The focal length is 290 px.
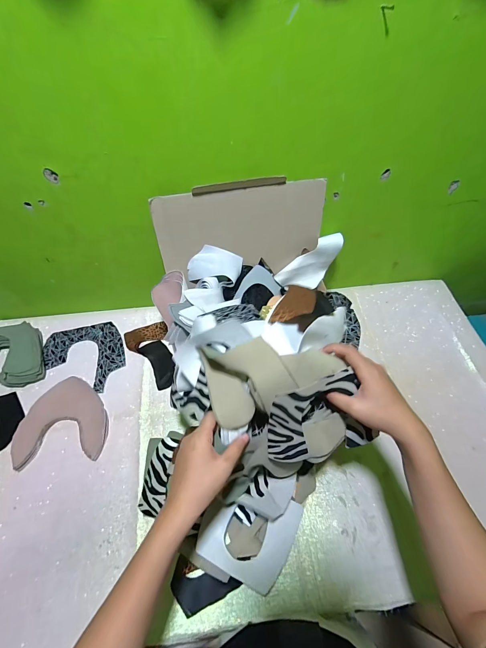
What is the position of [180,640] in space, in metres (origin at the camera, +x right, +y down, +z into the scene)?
(-0.088, 0.442, 0.411)

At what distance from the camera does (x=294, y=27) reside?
35.3 cm

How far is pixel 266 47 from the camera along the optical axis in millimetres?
364

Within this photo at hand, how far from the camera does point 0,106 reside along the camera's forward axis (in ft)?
1.254

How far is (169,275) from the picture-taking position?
0.579m

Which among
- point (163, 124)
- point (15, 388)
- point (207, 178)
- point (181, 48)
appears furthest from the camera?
point (15, 388)

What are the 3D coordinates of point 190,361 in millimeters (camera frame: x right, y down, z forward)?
(-73, 53, 408)

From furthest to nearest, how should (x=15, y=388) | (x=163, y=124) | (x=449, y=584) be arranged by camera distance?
(x=15, y=388) > (x=163, y=124) > (x=449, y=584)

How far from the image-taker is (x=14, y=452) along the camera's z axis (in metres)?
0.537

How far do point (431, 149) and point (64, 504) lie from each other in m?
0.885

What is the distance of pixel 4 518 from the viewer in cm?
48.7

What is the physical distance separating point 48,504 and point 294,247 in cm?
64.4

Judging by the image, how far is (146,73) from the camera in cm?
36.9

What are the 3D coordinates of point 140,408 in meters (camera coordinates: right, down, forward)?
(-0.206, 0.171, 0.594)

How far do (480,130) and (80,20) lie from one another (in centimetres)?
61.6

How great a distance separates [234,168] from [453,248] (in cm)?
57.1

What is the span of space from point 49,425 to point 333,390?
53.6 cm

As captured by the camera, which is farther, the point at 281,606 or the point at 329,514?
the point at 329,514

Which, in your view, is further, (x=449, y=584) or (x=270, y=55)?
(x=270, y=55)

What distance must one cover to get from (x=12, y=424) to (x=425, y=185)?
0.928m

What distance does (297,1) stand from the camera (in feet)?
1.096

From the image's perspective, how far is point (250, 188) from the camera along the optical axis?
50.7cm
